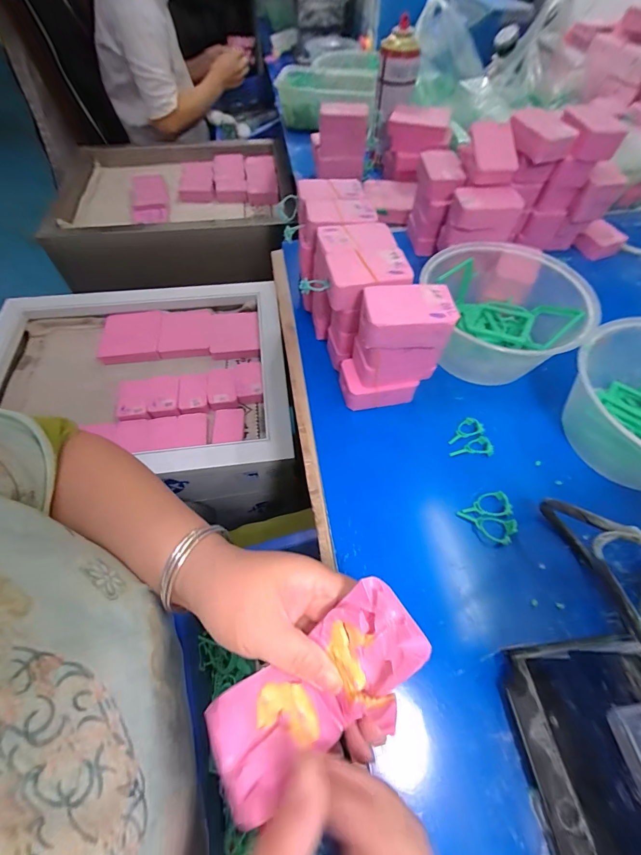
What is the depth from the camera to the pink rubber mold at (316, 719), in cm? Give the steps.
Edges: (224, 797), (424, 633)
Actual size parallel to the image plane ≈ 12.8 cm
Size in pixels = √((424 − 224)² + (797 − 633)²) = 259 px
Focal length ≈ 360 px
Distance from the camera = focal length × actual size / size in pixels = 360 × 12.8 / 259 = 17.8 cm
